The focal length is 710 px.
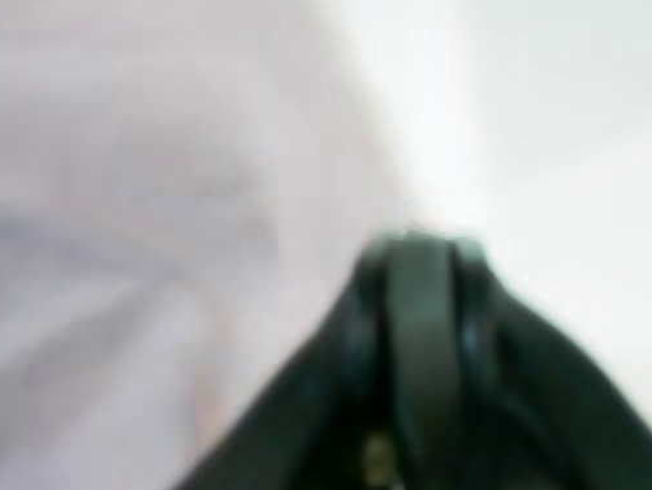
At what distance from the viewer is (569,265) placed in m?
0.17

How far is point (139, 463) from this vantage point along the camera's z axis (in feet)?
0.56

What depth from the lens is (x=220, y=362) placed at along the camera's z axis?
0.17 m

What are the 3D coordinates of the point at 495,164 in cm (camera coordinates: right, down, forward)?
(4.3, -2.0, 17.7)

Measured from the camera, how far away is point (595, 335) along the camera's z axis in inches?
6.75

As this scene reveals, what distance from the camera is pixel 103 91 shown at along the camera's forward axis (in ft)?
0.59

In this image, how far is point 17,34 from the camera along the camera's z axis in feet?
0.60

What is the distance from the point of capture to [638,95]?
17.9 centimetres

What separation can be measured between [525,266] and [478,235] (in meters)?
0.01

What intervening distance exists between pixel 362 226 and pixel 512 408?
9.6 cm

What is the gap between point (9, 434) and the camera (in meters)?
0.17

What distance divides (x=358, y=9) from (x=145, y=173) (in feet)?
0.21

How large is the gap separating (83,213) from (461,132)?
91mm

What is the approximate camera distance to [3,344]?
17.6 centimetres

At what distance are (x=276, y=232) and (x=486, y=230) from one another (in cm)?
5.1

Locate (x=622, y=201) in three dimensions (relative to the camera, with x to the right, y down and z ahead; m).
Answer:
(0.076, -0.012, 0.175)

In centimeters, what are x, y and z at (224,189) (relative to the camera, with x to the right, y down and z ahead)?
(-2.3, -1.2, 17.8)

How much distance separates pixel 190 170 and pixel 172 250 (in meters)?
0.02
